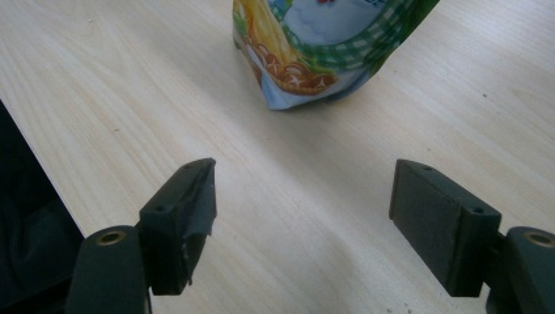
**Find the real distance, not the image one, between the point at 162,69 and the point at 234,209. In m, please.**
about 0.11 m

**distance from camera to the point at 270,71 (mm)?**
about 153 mm

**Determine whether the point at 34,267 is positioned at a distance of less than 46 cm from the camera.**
yes

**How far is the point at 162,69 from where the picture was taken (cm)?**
about 18 cm

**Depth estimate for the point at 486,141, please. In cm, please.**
about 17 cm

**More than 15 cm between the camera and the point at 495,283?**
no

